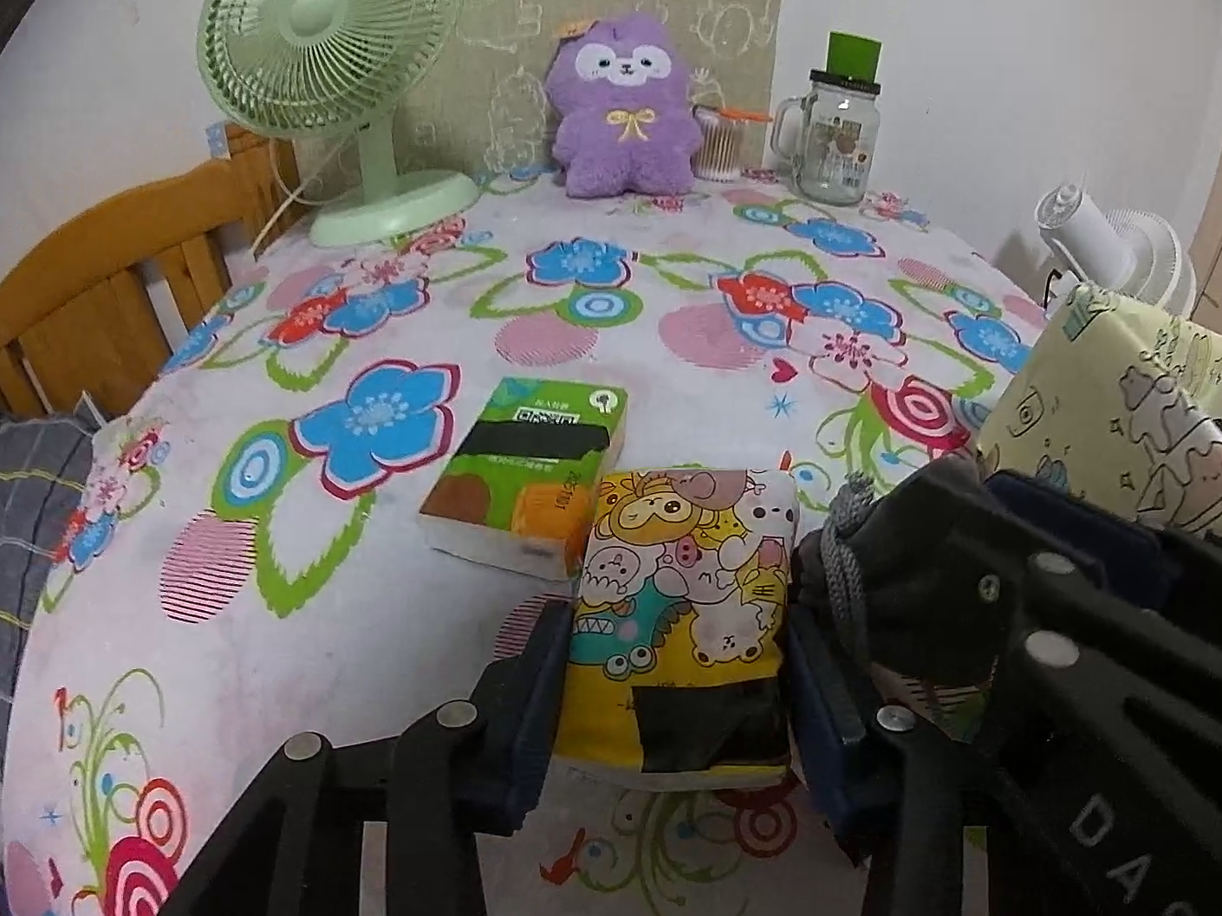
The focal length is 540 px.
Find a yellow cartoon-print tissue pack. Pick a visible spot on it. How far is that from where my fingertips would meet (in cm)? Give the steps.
Where the fingertips would meet: pixel (670, 615), depth ≈ 13.1 cm
Yellow cartoon-print tissue pack: pixel (672, 564), depth ≈ 11.7 cm
Ahead = object depth - fingertip depth = 11.7 - 13.1 = -1.4 cm
Right of the fingertips ≈ 0.1 cm
Down from the fingertips ≈ -1.5 cm
Distance = sqrt(ahead^2 + right^2 + down^2) = sqrt((-1.4)^2 + 0.1^2 + (-1.5)^2) = 2.1 cm
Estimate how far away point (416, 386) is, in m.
0.234
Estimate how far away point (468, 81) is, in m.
0.428
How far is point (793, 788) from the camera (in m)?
0.126
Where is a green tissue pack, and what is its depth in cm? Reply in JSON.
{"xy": [528, 479], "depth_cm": 16.3}
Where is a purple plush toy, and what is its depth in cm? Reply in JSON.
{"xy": [620, 115], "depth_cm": 39.6}
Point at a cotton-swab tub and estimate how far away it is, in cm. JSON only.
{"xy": [721, 145], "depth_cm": 47.4}
